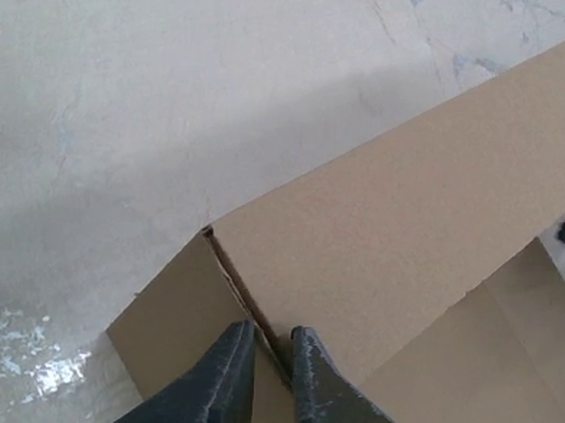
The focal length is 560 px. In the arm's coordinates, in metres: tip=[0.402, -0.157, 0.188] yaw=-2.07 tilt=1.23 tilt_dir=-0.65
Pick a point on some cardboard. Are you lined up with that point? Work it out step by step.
Cardboard: pixel (385, 247)
Going straight down, the gripper lands at: (272, 336)
Error right in the image: about 0.035 m
Error up in the image: about 0.029 m
Image right, in the arm's axes = (cos(yaw), sin(yaw)) = (cos(-2.07), sin(-2.07)) = (-0.479, -0.878)
Image up, in the arm's axes = (-sin(yaw), cos(yaw)) = (0.878, -0.479)
Move = error right * image right + error up * image up = 0.035 * (-0.479, -0.878) + 0.029 * (0.878, -0.479) = (0.009, -0.045) m
Target = tip + move = (0.402, -0.157) + (0.009, -0.045) = (0.411, -0.202) m
Length of the move = sqrt(0.009^2 + (-0.045)^2) = 0.046 m
Lined up (within 0.02 m)? 0.046 >= 0.02, so no
